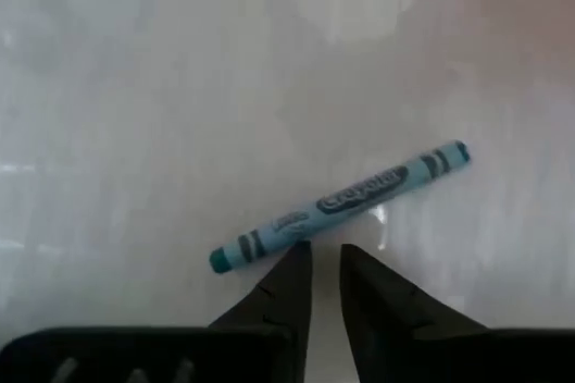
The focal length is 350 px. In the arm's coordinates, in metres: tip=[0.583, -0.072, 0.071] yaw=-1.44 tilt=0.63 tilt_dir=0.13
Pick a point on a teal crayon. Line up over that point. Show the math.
Teal crayon: at (339, 207)
Where the gripper would land: (329, 258)
Error right in the image: about 0.003 m
Error up in the image: about 0.016 m
Image right, in the arm's axes = (cos(yaw), sin(yaw)) = (cos(-1.44), sin(-1.44)) = (0.130, -0.991)
Image up, in the arm's axes = (-sin(yaw), cos(yaw)) = (0.991, 0.130)
Move = error right * image right + error up * image up = 0.003 * (0.130, -0.991) + 0.016 * (0.991, 0.130) = (0.016, -0.001) m
New position = tip + move = (0.583, -0.072) + (0.016, -0.001) = (0.599, -0.073) m
Distance to move = sqrt(0.016^2 + (-0.001)^2) = 0.016 m
Lined up already (within 0.02 m)? 0.016 < 0.02, so yes
